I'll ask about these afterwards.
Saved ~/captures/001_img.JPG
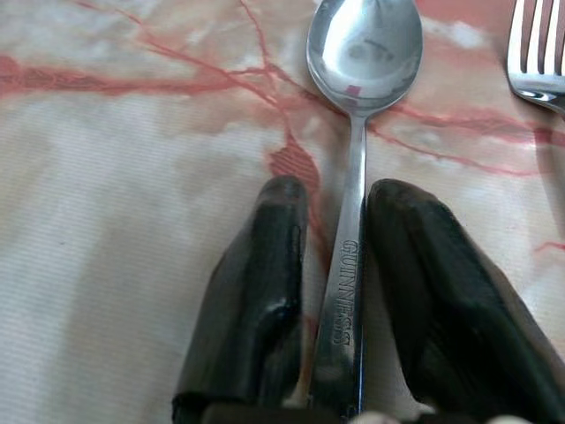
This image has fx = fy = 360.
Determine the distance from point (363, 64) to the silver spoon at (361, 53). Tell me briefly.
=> Roughly 0.4 cm in a straight line.
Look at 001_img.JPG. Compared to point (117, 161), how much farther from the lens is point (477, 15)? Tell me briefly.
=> My estimate is 2.8 cm.
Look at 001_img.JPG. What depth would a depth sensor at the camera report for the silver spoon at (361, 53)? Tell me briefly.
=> Around 13.5 cm.
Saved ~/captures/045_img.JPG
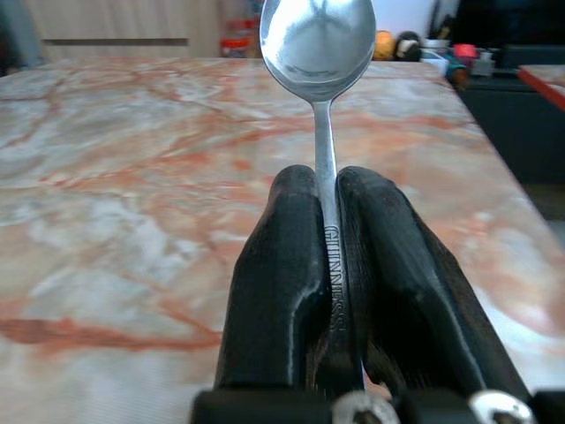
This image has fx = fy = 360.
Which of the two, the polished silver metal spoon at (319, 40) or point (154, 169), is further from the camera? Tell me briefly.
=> Farther: point (154, 169)
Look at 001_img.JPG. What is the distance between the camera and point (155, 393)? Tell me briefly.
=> 7.9 cm, roughly.
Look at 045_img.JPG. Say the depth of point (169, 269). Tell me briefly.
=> I'd say 23.0 cm.
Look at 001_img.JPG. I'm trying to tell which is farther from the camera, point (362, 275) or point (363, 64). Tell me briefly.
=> Point (363, 64) is further.
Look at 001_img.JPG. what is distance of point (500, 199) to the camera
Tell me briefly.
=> The camera is 10.0 cm from point (500, 199).
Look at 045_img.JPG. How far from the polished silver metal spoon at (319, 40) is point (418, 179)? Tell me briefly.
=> It's about 22.7 cm.
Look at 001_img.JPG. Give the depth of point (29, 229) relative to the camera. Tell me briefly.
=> Point (29, 229) sits about 9.9 cm away.
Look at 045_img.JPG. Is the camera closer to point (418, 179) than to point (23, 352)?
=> no
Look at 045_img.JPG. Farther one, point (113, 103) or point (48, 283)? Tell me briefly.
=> Point (113, 103), by depth.
